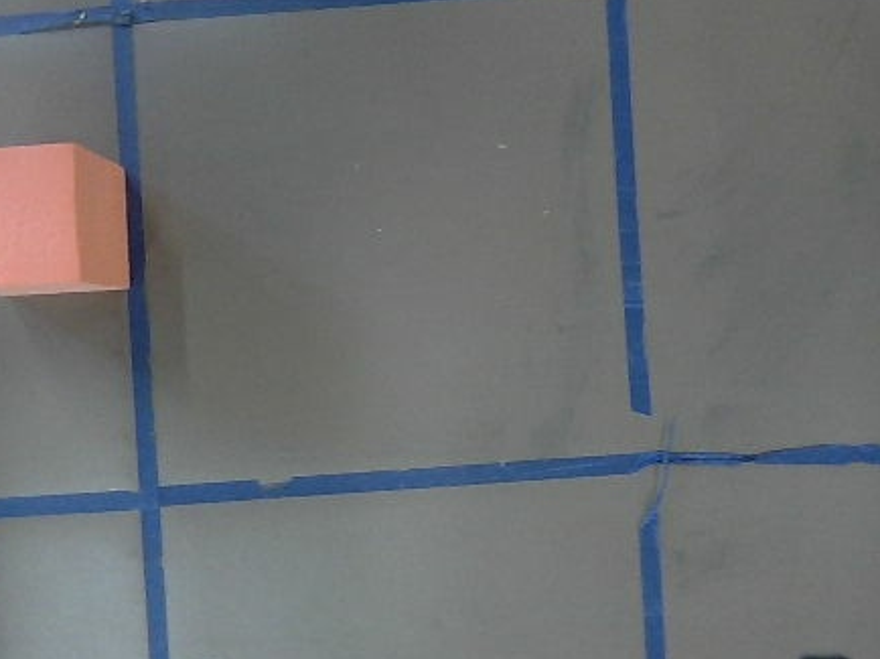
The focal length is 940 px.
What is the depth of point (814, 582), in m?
0.462
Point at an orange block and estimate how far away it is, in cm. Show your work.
Location: (35, 215)
Edge pixels: (30, 146), (37, 292)
Size in the image = √((37 − 30)² + (292 − 146)²) = 146 px
Physical size ≈ 6.3 cm
Depth = focal length × physical size / size in the image = 940 × 6.3 / 146 = 40.6 cm
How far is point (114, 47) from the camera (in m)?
0.467
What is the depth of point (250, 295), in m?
0.467
